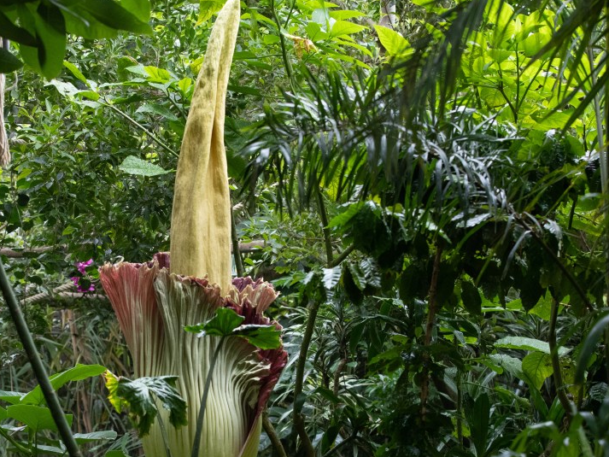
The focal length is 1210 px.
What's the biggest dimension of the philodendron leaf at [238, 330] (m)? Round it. 0.3
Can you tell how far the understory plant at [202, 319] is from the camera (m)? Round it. 3.7
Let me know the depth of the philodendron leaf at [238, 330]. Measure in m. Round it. 3.5
